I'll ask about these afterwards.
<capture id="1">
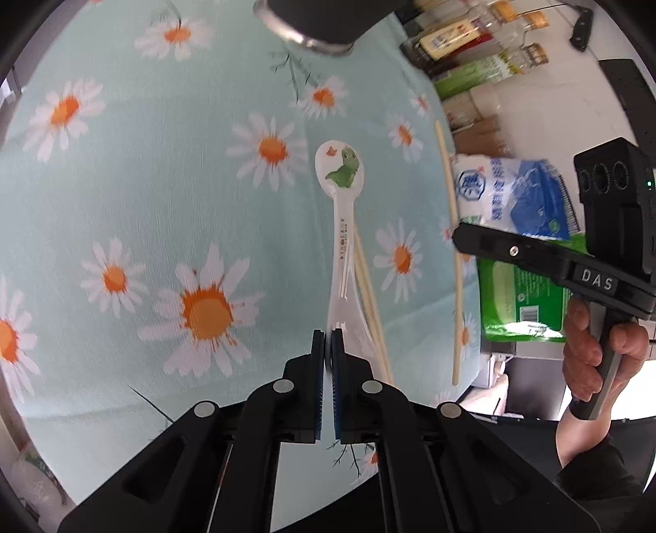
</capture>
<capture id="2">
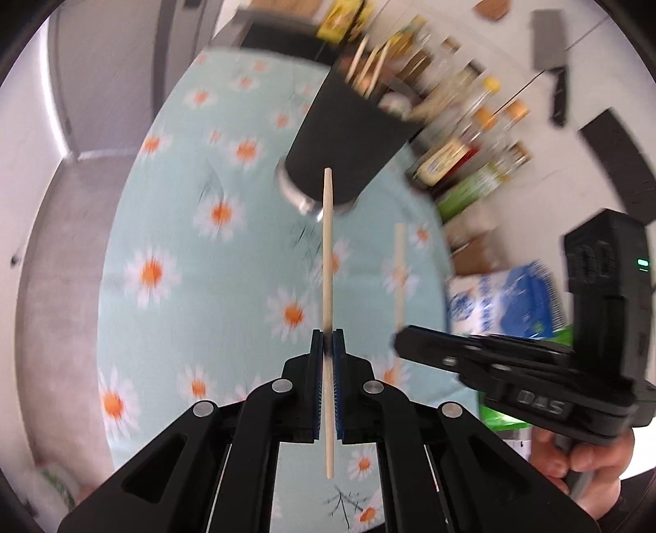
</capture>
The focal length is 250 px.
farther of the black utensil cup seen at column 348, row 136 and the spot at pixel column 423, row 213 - the spot at pixel column 423, row 213
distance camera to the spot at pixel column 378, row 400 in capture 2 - 6.7 cm
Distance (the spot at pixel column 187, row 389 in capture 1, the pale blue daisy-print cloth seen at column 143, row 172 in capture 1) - 11.5 cm
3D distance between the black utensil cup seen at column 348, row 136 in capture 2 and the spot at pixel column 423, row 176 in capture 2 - 23.3 cm
